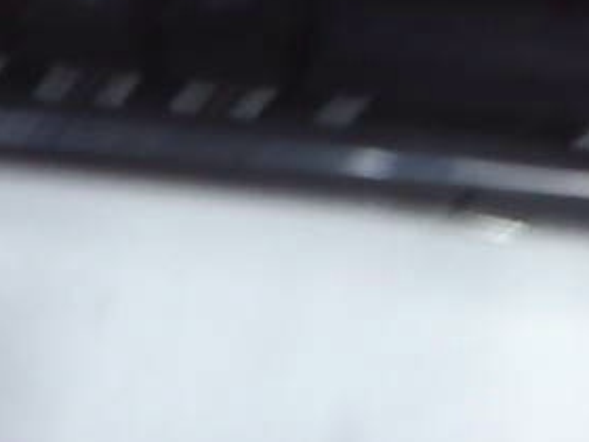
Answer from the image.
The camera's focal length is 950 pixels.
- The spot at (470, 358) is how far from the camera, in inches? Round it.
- 6 in
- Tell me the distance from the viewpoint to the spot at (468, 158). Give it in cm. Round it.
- 16 cm
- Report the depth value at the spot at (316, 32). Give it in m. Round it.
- 0.16 m
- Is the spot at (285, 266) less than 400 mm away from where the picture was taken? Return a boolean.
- true
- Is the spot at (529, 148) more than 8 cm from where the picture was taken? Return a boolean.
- true
